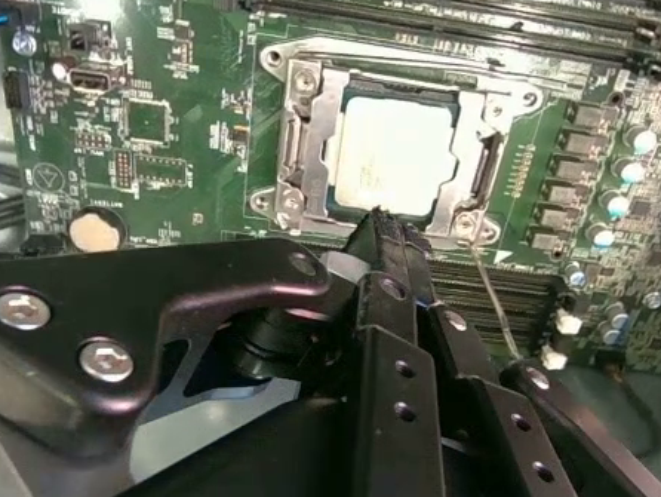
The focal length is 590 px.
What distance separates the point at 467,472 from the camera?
85 mm

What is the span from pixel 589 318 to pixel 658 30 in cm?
12.4

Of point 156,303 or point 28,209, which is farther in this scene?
point 28,209

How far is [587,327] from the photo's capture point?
0.870 feet

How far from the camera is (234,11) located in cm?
20.6

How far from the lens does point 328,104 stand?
0.699 ft

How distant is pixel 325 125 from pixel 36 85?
0.351ft

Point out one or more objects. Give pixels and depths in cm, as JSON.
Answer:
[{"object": "motherboard", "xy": [171, 119], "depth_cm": 22.5}]

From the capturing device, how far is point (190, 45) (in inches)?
8.34

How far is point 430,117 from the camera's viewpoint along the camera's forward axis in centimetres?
21.3

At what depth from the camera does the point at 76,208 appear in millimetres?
243

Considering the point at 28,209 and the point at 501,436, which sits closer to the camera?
the point at 501,436

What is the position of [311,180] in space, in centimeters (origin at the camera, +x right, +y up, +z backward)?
(-0.7, 2.6, -22.7)

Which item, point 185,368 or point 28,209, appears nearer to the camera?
point 185,368

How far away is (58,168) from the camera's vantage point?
0.235 m

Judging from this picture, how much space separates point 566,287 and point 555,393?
0.480ft

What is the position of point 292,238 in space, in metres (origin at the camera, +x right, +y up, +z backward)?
(-0.016, 0.004, -0.247)
